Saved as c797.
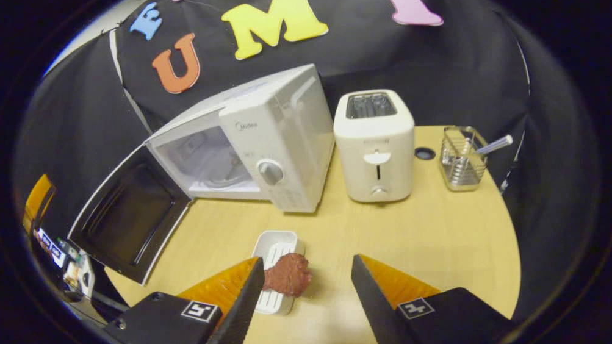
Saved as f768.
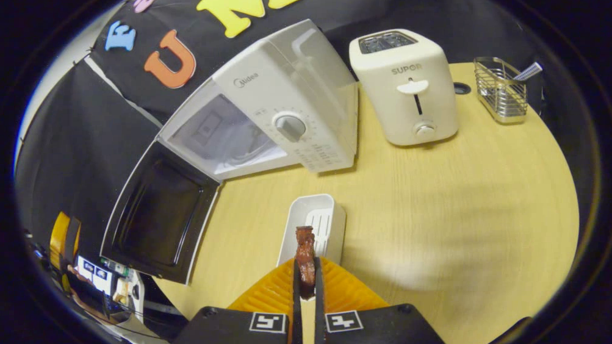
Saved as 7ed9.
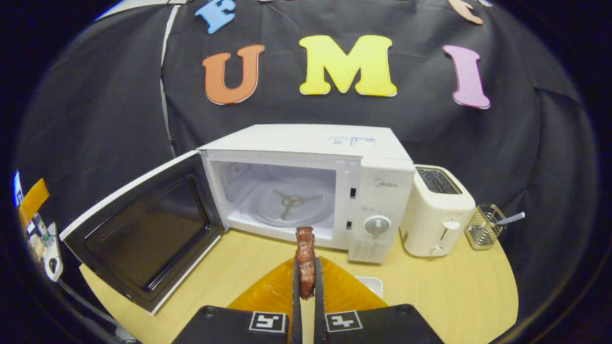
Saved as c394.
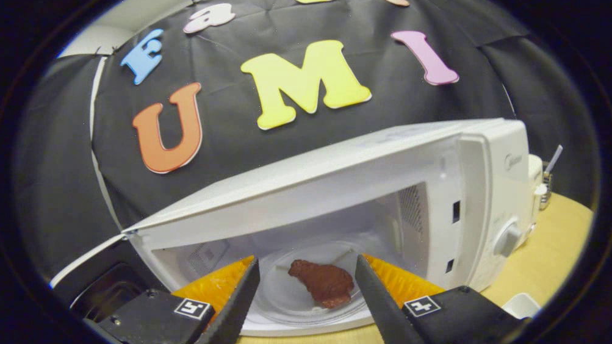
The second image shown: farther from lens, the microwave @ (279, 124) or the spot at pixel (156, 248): The spot at pixel (156, 248).
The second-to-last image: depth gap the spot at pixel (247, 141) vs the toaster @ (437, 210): 13 cm.
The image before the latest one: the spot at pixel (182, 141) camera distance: 84 cm.
